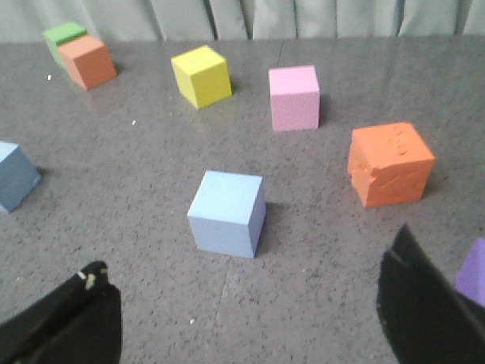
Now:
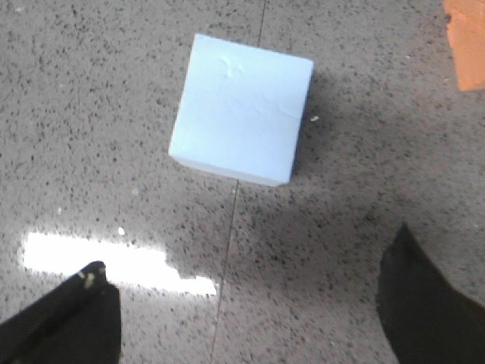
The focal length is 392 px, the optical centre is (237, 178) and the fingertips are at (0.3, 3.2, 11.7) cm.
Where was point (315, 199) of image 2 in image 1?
[279, 265]
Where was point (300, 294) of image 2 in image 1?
[269, 322]
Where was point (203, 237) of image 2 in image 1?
[205, 288]
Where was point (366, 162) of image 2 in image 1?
[310, 244]
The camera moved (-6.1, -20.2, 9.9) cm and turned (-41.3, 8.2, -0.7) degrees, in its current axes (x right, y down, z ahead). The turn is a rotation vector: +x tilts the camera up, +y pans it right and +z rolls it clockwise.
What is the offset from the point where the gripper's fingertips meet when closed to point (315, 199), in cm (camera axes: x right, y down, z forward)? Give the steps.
Match in image 1: (279, 265)
Lens distortion: small
With the camera's turn undone = (279, 265) rotated by (41.3, -8.2, 0.7) degrees = (222, -37)
Parallax in y = -37 - 199 = -236 px
Pixels from centre = -37 - 178 = -215 px
Depth = (focal length * move down - pixels from centre * move ahead) / parallax = (392 * (-20.2) - (-215) * 9.9) / (-236) = (-7918.4 - (-2128.5)) / (-236) = -5789.9 / (-236) = 24.5 cm
Right of the camera = (x - centre x) * depth / focal length = (315 - 237) * 24.5 / 392 = 4.9 cm
Down from the camera = (y - centre y) * depth / focal length = (199 - 178) * 24.5 / 392 = 1.3 cm
Offset = (right, down, depth) - fingertips = (4.9, 1.3, 24.5) - (0.3, 3.2, 11.7) = (4.6, -1.9, 12.8) cm
Would closing now pinch that exact spot? no
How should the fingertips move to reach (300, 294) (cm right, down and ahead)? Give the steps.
Match in image 1: (269, 322)
Lens distortion: small
With the camera's turn undone = (269, 322) rotated by (41.3, -8.2, 0.7) degrees = (210, 26)
Parallax in y = 26 - 294 = -268 px
Pixels from centre = 26 - 178 = -152 px
Depth = (focal length * move down - pixels from centre * move ahead) / parallax = (392 * (-20.2) - (-152) * 9.9) / (-268) = (-7918.4 - (-1504.8)) / (-268) = -6413.6 / (-268) = 23.9 cm
Right of the camera = (x - centre x) * depth / focal length = (300 - 237) * 23.9 / 392 = 3.8 cm
Down from the camera = (y - centre y) * depth / focal length = (294 - 178) * 23.9 / 392 = 7.1 cm
Offset = (right, down, depth) - fingertips = (3.8, 7.1, 23.9) - (0.3, 3.2, 11.7) = (3.5, 3.9, 12.2) cm
Would closing now pinch that exact spot? no
